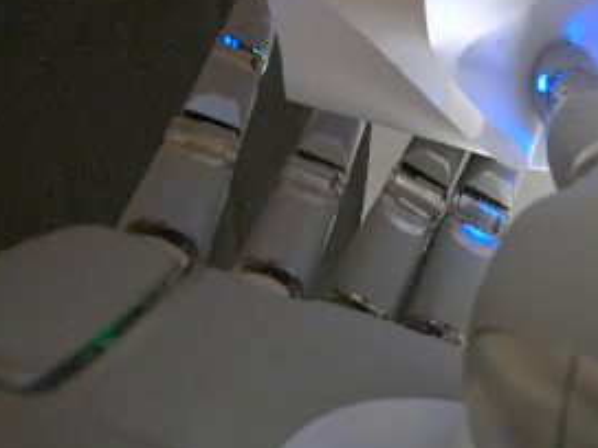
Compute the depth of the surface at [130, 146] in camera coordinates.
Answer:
78 cm
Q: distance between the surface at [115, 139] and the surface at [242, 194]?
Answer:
18 cm
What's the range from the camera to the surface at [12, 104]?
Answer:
76 cm
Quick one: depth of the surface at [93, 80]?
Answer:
73 cm
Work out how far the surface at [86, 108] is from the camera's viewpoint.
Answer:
75 cm
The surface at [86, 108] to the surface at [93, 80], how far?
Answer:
4 cm
